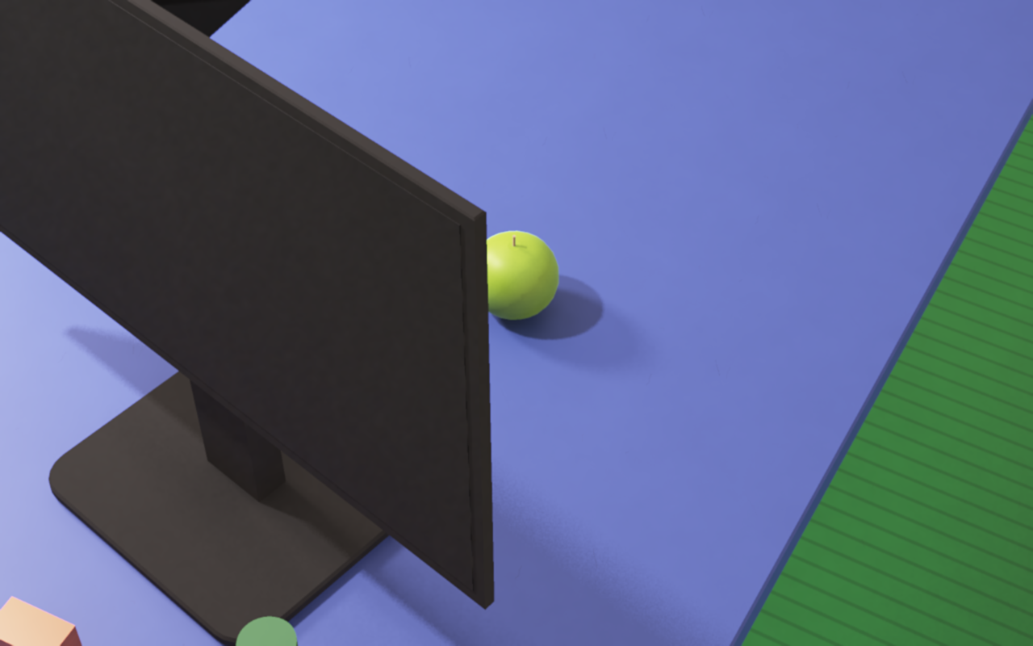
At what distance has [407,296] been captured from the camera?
2.707ft

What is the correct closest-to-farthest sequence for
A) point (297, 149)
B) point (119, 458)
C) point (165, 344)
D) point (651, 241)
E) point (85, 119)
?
1. point (297, 149)
2. point (85, 119)
3. point (165, 344)
4. point (119, 458)
5. point (651, 241)

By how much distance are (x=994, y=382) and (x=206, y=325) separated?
1643 mm

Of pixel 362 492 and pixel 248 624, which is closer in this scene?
pixel 248 624

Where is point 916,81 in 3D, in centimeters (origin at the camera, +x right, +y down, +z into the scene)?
(35.7, -21.5, 149.0)

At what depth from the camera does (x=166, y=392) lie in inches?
48.40

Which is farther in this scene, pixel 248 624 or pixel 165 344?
pixel 165 344

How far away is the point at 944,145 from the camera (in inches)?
56.33

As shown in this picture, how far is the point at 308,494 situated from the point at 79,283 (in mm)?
214

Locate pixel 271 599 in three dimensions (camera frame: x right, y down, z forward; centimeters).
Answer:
(-16.3, 18.3, 110.7)

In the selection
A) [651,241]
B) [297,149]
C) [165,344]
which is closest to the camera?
[297,149]

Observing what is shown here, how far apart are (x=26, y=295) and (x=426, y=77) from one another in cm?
40.8

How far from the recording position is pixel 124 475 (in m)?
1.178

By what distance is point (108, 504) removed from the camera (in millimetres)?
1160

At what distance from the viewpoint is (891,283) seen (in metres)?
1.319

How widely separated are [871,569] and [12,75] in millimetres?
1481

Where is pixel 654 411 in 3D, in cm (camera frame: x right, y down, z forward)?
(10.1, 6.5, 123.0)

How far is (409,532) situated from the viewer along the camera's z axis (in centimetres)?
98.5

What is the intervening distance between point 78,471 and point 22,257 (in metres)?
0.242

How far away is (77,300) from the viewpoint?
51.47 inches

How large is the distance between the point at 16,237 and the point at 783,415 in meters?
0.565

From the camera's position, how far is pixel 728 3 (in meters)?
1.569
